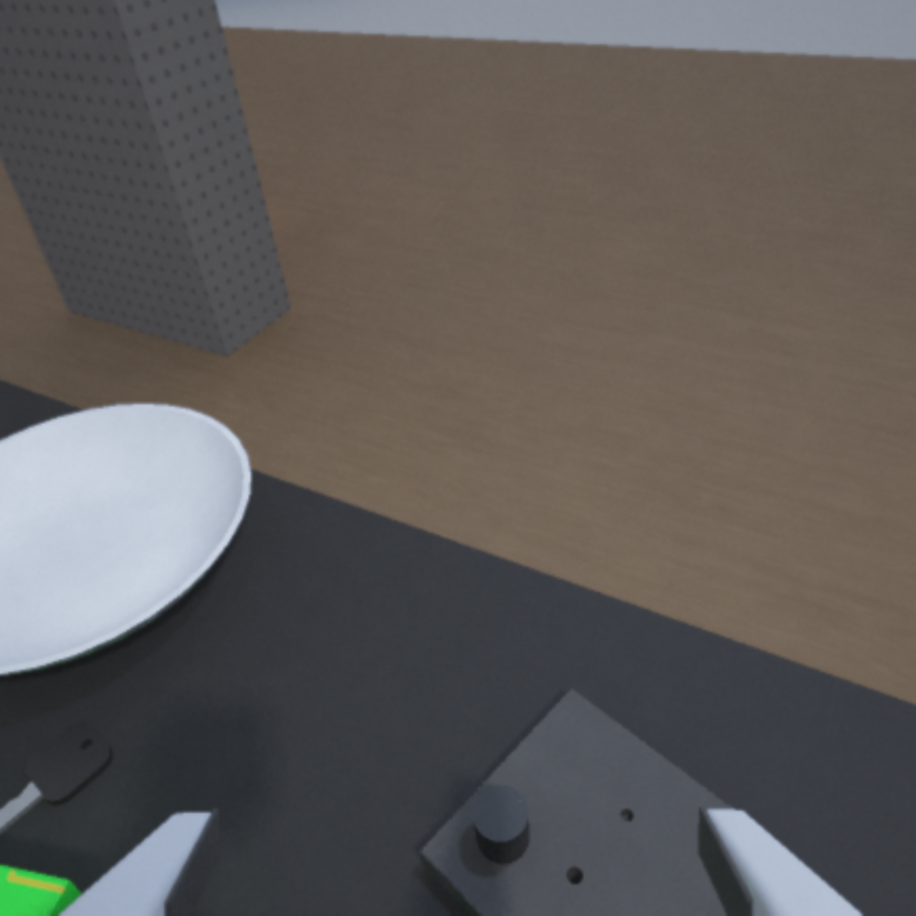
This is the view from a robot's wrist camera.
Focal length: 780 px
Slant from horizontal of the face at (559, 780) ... 0 degrees
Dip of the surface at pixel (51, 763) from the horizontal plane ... 0 degrees
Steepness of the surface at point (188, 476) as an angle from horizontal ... 34 degrees
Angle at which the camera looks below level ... 41 degrees
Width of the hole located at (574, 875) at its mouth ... 0.5 cm
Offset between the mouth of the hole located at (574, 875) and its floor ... 0.8 cm
